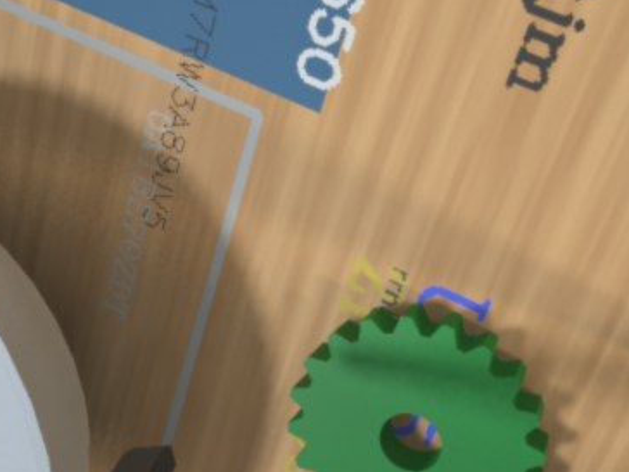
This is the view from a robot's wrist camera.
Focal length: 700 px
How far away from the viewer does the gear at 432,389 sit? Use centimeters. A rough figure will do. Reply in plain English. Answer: The estimated depth of the gear at 432,389 from the camera is 14 cm.
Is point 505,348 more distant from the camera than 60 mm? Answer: yes
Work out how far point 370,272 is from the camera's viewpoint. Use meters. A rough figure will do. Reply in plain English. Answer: From the lens, point 370,272 is about 0.14 m away.
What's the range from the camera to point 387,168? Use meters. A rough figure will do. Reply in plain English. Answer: The range from the camera to point 387,168 is 0.14 m.
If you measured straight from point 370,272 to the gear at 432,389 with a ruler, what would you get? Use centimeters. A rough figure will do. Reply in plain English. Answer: Measured in 3D, the distance from point 370,272 to the gear at 432,389 is 3 cm.
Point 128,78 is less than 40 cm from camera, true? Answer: yes
